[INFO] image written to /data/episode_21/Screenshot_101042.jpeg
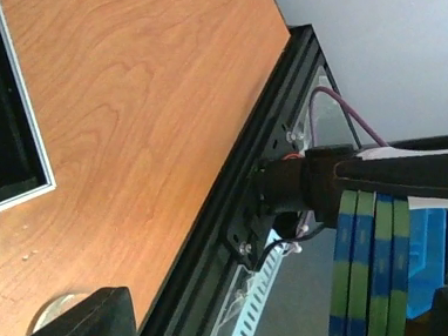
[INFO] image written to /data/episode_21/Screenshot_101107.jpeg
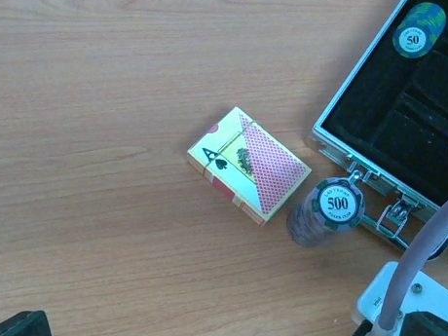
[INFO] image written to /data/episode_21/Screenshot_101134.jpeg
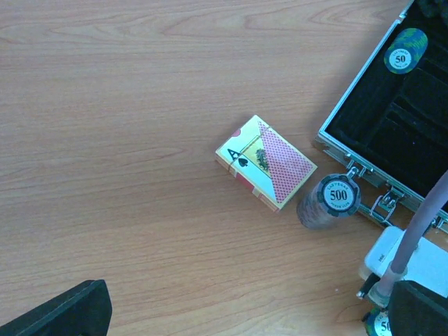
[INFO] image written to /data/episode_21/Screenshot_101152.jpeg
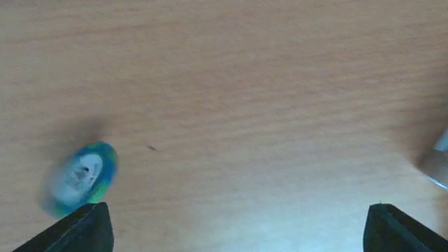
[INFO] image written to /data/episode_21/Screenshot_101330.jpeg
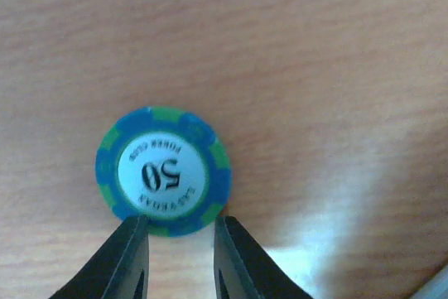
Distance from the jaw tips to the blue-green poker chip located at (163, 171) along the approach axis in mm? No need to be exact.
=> 6 millimeters
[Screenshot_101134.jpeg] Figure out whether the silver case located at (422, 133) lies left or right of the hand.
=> right
